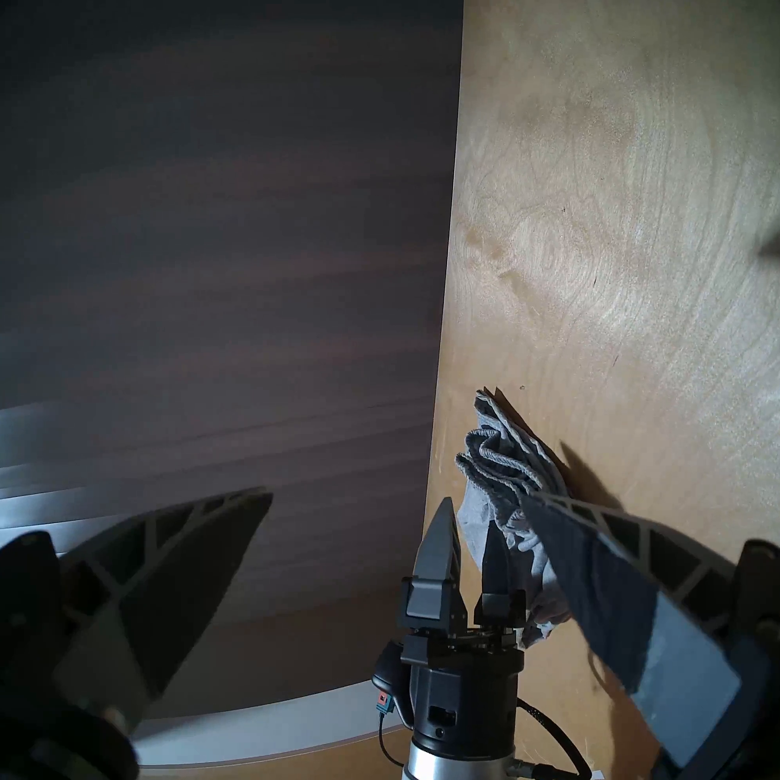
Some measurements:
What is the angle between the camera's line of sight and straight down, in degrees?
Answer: 79
